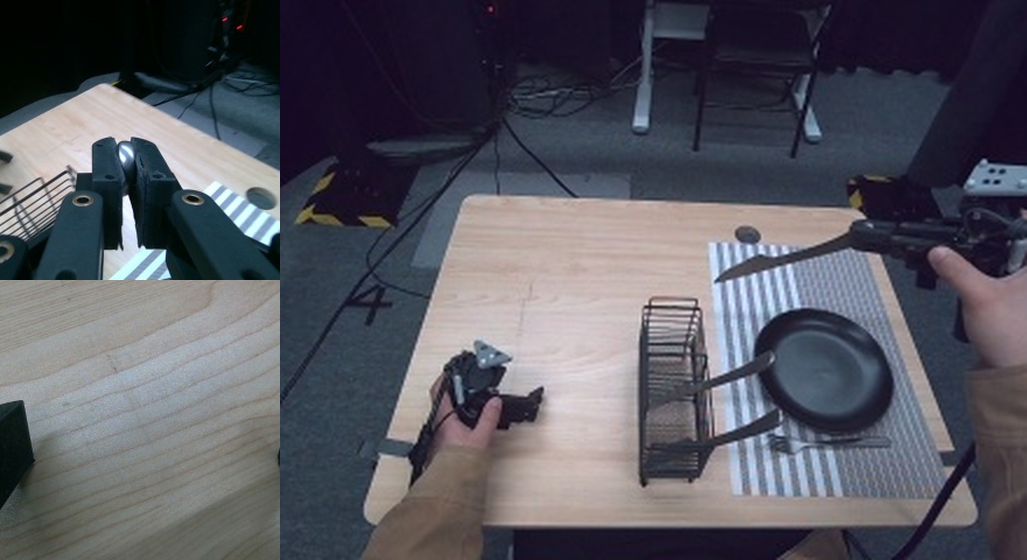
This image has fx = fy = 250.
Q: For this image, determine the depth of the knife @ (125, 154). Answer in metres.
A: 0.097
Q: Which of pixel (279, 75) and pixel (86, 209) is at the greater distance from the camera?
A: pixel (279, 75)
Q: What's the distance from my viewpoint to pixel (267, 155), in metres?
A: 1.467
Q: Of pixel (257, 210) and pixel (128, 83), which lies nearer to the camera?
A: pixel (257, 210)
